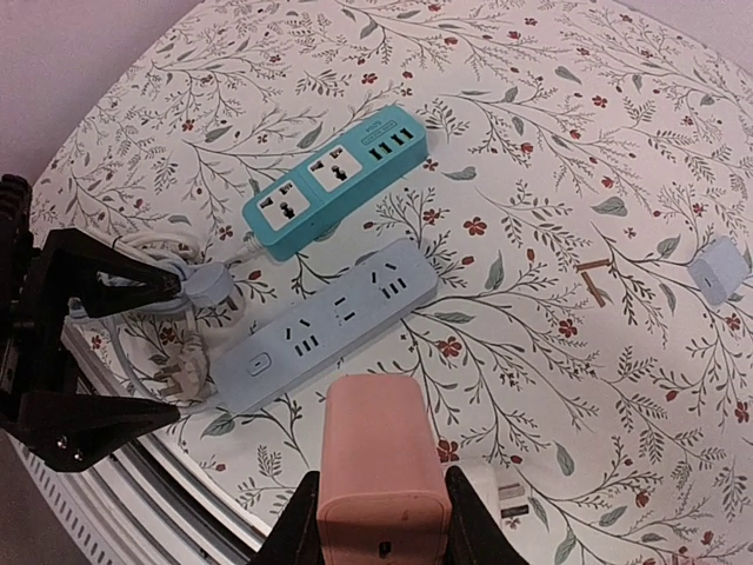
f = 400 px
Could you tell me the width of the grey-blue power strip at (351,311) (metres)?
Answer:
0.045 m
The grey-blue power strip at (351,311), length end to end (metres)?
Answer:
0.172 m
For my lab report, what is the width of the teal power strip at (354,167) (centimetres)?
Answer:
5.6 cm
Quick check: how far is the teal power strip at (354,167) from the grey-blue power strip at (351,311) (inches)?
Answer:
4.5 in
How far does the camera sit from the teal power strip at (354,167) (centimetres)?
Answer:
30.2 cm
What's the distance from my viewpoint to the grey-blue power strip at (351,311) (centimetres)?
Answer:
26.7 cm
